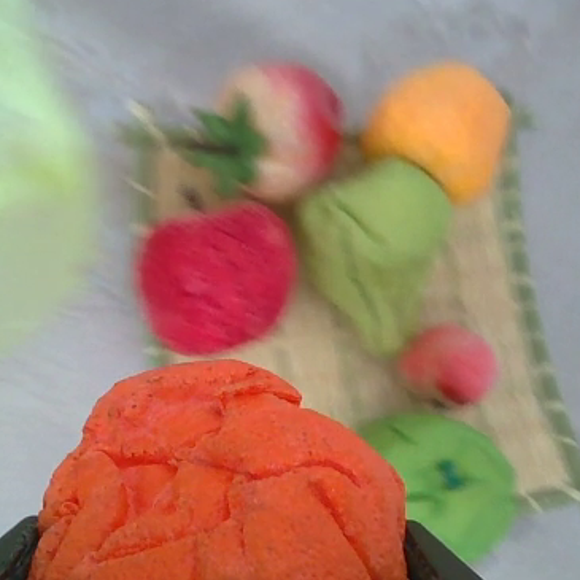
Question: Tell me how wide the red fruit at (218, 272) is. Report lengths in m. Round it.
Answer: 0.06 metres

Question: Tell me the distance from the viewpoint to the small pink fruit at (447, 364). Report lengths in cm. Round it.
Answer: 28 centimetres

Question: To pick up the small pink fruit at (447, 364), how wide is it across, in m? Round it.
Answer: 0.04 metres

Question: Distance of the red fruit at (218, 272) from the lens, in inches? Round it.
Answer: 9 inches

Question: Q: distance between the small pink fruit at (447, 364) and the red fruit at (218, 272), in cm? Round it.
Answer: 12 centimetres

